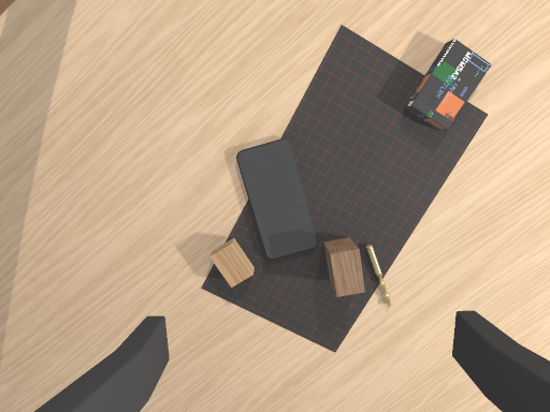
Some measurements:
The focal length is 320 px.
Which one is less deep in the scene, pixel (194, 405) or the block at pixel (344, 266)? block at pixel (344, 266)
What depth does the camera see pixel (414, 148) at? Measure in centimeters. 39.6
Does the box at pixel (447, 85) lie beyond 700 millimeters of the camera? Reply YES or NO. NO.
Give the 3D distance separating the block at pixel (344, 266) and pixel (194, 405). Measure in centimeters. 30.4
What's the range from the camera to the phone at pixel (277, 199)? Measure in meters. 0.396
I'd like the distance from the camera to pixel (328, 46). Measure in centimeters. 37.1
